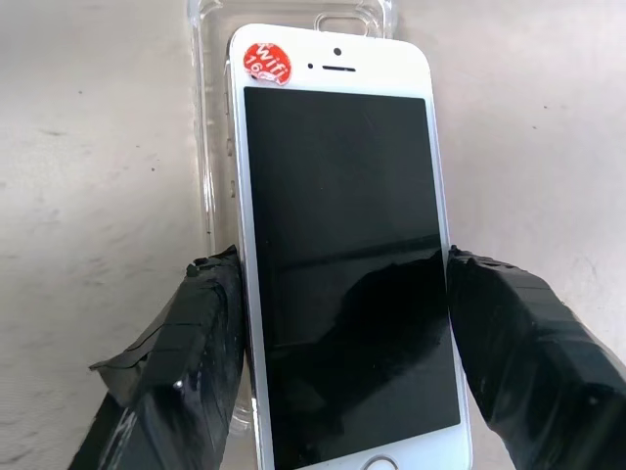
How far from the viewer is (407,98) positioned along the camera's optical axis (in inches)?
4.11

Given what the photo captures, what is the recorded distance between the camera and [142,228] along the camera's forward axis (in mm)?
99

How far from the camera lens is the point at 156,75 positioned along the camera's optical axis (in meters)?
0.103

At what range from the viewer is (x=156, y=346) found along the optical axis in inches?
2.38

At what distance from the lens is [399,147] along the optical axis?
0.102 metres

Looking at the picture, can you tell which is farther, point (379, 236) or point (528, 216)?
point (528, 216)

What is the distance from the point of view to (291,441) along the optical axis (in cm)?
8.4

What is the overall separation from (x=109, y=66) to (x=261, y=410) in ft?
0.310

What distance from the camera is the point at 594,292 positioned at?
129mm

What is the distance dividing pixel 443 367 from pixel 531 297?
0.036 metres

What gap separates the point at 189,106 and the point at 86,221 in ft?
0.132

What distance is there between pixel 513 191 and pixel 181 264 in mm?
106

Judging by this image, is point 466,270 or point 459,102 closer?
point 466,270

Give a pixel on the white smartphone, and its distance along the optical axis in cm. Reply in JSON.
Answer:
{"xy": [343, 265], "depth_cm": 9.2}

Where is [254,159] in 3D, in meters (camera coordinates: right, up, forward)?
(-0.012, 0.017, 0.089)

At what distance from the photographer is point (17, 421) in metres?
0.088

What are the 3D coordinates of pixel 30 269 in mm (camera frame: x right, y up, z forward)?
(-68, -9, 93)
